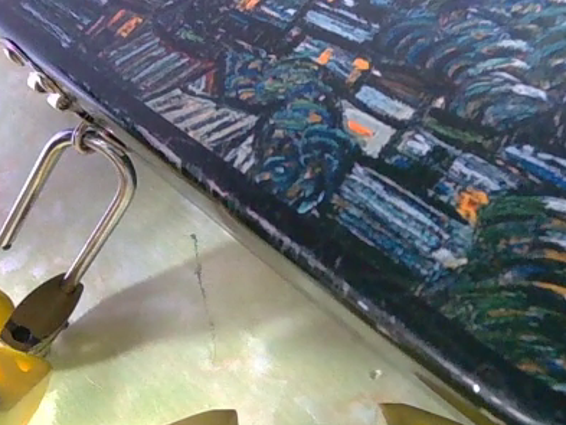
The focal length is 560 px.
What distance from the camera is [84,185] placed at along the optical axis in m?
0.211

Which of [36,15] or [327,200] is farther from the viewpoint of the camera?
[36,15]

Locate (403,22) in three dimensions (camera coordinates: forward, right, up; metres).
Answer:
(0.075, 0.016, 0.025)

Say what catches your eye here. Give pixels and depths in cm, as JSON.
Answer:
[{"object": "tin", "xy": [408, 84], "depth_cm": 7.0}]

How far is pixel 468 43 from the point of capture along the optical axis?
6.9 centimetres

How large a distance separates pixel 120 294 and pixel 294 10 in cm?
12.5

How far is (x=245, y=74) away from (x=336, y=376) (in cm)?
8.9

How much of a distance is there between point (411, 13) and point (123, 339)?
13.5 centimetres

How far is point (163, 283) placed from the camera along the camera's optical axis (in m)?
0.177

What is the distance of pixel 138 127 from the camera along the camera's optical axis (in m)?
0.085

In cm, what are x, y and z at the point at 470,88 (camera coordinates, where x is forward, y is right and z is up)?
(6.7, 2.2, 1.5)

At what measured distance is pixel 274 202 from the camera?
0.070 metres

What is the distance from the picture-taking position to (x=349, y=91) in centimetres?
7.3

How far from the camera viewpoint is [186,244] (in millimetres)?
181

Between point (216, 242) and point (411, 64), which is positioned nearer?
point (411, 64)

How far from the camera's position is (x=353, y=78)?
74 mm

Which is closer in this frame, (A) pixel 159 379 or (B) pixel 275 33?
(B) pixel 275 33

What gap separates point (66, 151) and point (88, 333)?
0.265 ft
